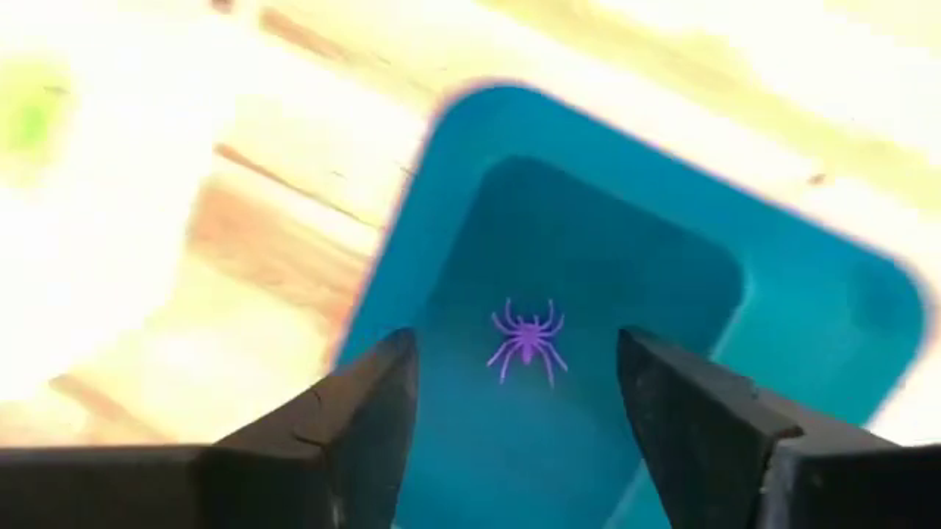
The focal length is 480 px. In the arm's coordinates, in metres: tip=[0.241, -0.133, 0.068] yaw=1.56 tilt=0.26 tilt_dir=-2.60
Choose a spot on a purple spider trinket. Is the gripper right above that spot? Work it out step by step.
Purple spider trinket: at (525, 341)
Where the gripper would land: (535, 287)
Offset right in the image ≈ -0.004 m
Offset up in the image ≈ -0.021 m
Image right, in the arm's axes = (cos(yaw), sin(yaw)) = (cos(1.56), sin(1.56)) = (0.011, 1.000)
Image up, in the arm's axes = (-sin(yaw), cos(yaw)) = (-1.000, 0.011)
Move = offset right × image right + offset up × image up = -0.004 × (0.011, 1.000) + (-0.021) × (-1.000, 0.011) = (0.021, -0.004) m
Target = tip + move = (0.241, -0.133) + (0.021, -0.004) = (0.262, -0.137) m
Distance to move = √(0.021² + (-0.004)²) = 0.021 m
Lined up (within 0.02 m)? 0.021 ≥ 0.02, so no
